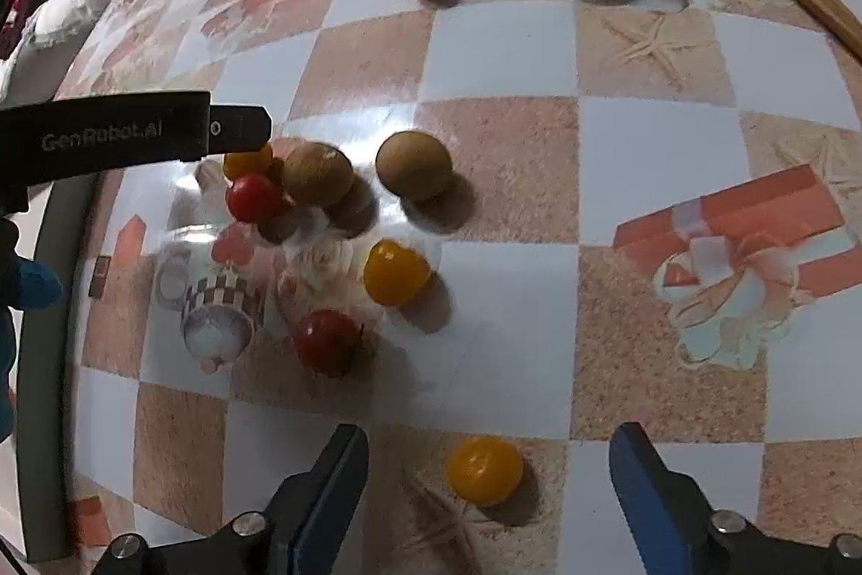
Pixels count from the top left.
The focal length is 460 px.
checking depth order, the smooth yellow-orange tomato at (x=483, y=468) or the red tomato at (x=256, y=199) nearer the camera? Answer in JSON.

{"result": "smooth yellow-orange tomato"}

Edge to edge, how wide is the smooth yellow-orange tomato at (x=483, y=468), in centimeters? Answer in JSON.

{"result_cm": 2.1}

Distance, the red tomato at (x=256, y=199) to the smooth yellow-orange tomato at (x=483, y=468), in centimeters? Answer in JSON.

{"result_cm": 13.2}

